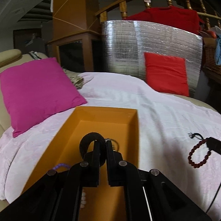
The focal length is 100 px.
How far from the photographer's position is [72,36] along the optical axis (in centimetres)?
69.5

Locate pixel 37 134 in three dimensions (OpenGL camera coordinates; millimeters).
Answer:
(-267, -84, -308)

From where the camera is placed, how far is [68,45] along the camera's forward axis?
76.1cm

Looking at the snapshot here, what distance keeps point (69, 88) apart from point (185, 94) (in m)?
0.850

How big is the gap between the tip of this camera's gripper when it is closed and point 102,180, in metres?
0.119

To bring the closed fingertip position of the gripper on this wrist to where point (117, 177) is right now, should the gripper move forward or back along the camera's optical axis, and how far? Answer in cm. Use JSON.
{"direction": "back", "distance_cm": 6.1}

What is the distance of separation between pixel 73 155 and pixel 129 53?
3.166 feet

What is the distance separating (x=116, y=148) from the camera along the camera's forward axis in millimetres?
254

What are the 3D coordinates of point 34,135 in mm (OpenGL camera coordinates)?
(-277, -89, -299)

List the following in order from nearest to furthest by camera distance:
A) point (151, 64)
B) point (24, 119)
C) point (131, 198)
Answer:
point (131, 198) < point (24, 119) < point (151, 64)

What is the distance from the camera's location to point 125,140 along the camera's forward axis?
0.281 meters

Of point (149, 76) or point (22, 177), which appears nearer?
point (22, 177)

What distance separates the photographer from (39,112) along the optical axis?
1.141 feet

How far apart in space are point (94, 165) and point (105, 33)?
42.74 inches

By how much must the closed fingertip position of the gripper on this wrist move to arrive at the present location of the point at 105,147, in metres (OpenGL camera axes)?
(0.007, 0.001, 0.015)

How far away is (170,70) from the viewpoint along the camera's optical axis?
727mm

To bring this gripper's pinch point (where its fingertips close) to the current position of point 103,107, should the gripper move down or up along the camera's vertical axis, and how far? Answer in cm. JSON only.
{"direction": "up", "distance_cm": 5.0}

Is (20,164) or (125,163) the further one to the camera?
(20,164)

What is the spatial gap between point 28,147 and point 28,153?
29mm

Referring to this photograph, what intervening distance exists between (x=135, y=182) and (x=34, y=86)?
483mm

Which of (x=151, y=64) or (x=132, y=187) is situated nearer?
(x=132, y=187)

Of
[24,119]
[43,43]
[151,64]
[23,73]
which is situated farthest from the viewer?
[43,43]

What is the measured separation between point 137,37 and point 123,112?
846 millimetres

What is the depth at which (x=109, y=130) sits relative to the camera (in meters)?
0.317

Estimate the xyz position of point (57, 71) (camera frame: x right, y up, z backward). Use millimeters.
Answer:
(-274, 213, -472)

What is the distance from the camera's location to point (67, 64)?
0.874 metres

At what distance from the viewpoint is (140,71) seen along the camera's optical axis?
951mm
